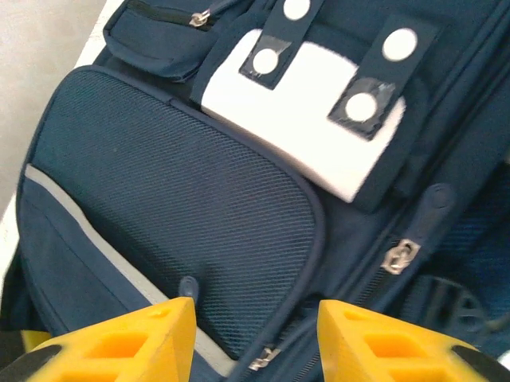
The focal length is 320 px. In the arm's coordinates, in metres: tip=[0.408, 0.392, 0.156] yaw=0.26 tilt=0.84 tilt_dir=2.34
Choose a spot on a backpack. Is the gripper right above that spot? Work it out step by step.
Backpack: pixel (260, 159)
Spot straight below the gripper: (327, 298)
Error right in the image ≈ -0.026 m
Error up in the image ≈ 0.070 m
Image right, in the arm's axes = (cos(yaw), sin(yaw)) = (cos(0.26), sin(0.26)) = (0.966, 0.257)
Image up, in the arm's axes = (-sin(yaw), cos(yaw)) = (-0.257, 0.966)
Move = error right · image right + error up · image up = -0.026 · (0.966, 0.257) + 0.070 · (-0.257, 0.966) = (-0.043, 0.061) m
New position = tip + move = (0.408, 0.392) + (-0.043, 0.061) = (0.365, 0.453) m
Distance to move = √((-0.043)² + 0.061²) = 0.075 m
Lined up (within 0.02 m)? 0.075 ≥ 0.02, so no
